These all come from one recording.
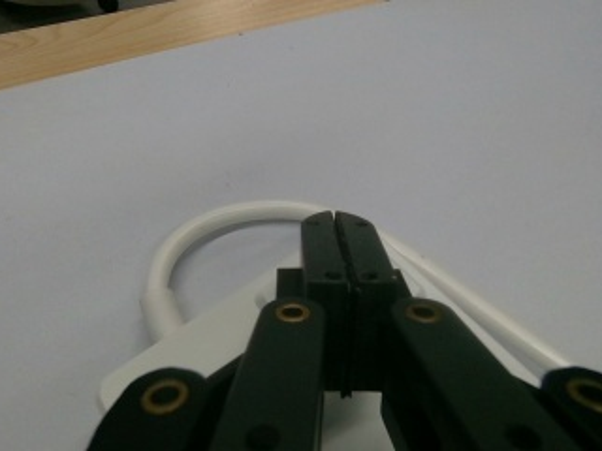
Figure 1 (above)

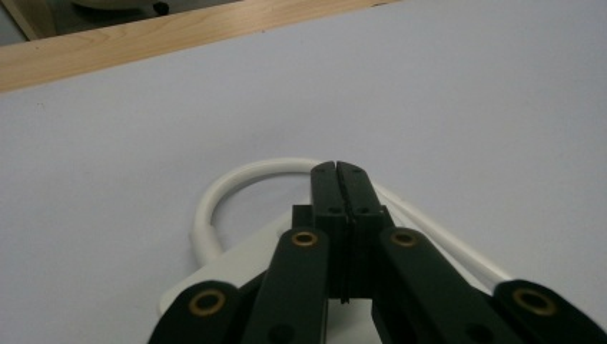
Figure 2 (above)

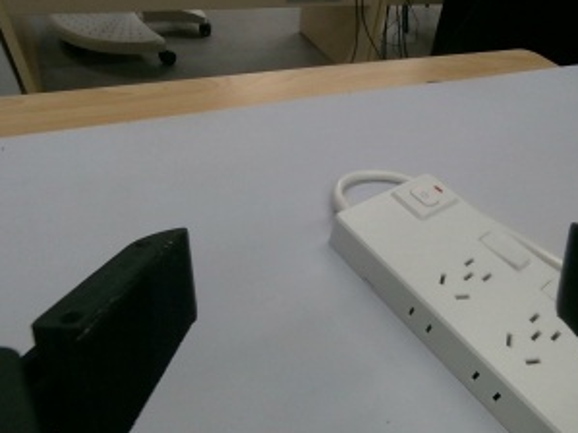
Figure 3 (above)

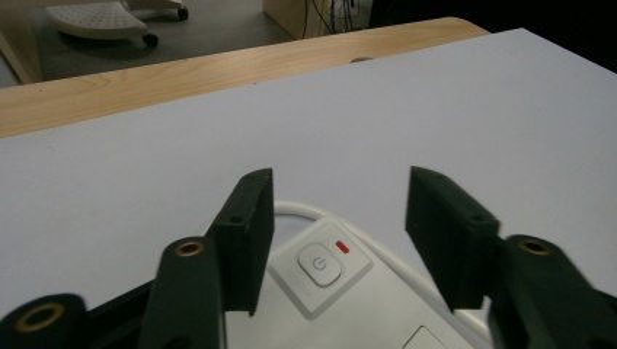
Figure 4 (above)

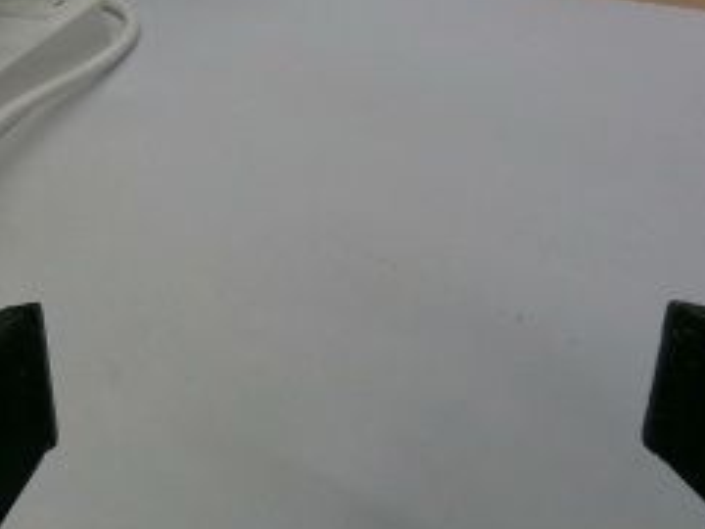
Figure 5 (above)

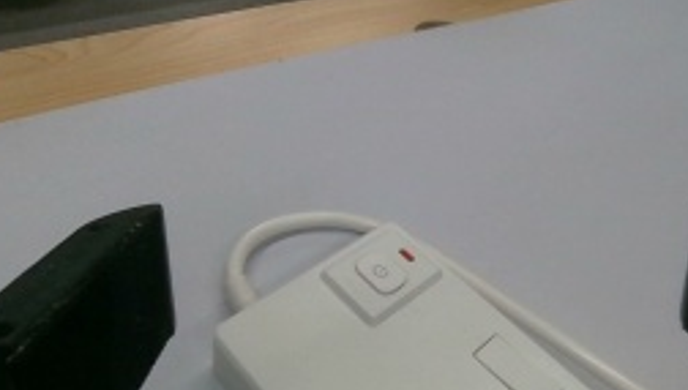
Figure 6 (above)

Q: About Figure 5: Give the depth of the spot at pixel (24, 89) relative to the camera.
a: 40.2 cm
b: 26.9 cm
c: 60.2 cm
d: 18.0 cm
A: b
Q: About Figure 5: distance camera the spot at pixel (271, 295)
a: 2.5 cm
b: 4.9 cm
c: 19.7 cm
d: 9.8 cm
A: c
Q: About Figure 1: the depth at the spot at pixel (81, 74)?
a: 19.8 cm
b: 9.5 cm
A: a
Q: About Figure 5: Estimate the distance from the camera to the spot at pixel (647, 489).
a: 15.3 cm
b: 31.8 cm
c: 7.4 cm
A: a
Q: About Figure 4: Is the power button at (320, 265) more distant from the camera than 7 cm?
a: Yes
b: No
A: a
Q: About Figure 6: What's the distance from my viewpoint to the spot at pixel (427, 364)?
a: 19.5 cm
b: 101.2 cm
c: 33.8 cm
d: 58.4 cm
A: a
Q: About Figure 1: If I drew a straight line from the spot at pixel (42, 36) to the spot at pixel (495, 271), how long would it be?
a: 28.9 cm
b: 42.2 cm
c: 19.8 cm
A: a
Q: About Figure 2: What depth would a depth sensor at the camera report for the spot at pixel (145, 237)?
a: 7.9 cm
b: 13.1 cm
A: b
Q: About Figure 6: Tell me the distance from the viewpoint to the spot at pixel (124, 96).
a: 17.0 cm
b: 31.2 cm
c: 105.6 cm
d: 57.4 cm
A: b
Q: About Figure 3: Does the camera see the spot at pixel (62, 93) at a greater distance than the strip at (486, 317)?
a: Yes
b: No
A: a
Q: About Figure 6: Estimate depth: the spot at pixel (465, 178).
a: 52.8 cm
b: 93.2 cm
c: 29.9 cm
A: c
